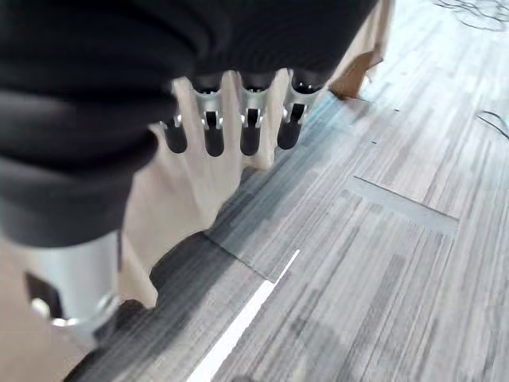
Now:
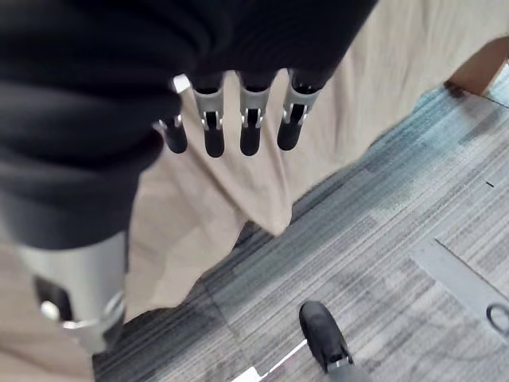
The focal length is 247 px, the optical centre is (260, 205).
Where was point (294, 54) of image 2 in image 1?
on the gripper
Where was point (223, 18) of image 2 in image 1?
on the gripper
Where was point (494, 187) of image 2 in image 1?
on the gripper
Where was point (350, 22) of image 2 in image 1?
on the gripper
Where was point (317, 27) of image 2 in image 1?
on the gripper
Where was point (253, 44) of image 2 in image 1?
on the gripper
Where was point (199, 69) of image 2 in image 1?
on the gripper
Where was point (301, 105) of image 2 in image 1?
on the gripper
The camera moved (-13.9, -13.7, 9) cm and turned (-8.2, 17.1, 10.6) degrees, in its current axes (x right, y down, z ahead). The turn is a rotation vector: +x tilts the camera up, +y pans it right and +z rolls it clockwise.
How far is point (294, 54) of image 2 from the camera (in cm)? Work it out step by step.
Match in image 1: it moves with the camera, so can't triangulate
Depth ≈ 5.7 cm
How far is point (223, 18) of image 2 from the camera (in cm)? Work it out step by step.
Match in image 1: it moves with the camera, so can't triangulate
Depth ≈ 4.9 cm
